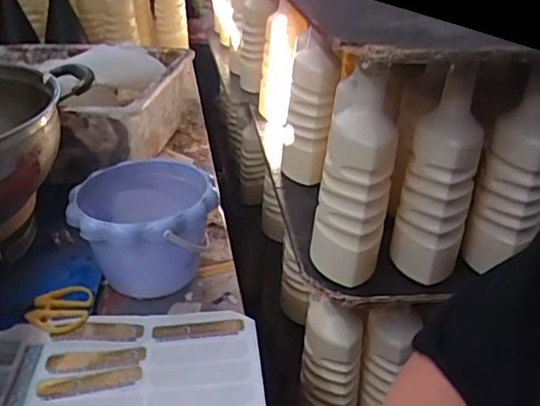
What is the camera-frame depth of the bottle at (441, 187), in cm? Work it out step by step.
Opposite edges: (465, 62), (416, 282)
Physical span across the line of sight ≈ 24.4 cm
Span in the image = sqrt((465 - 416)^2 + (282 - 62)^2) = 225 px
Focal length ≈ 570 px
Distance = focal length * physical span / span in the image = 570 * 24.4 / 225 = 61.8 cm
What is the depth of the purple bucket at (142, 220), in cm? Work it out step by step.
Opposite edges: (67, 205), (217, 205)
Physical span across the line of sight ≈ 17.4 cm
Span in the image = 217 - 67 = 150 px
Distance = focal length * physical span / span in the image = 570 * 17.4 / 150 = 66.1 cm
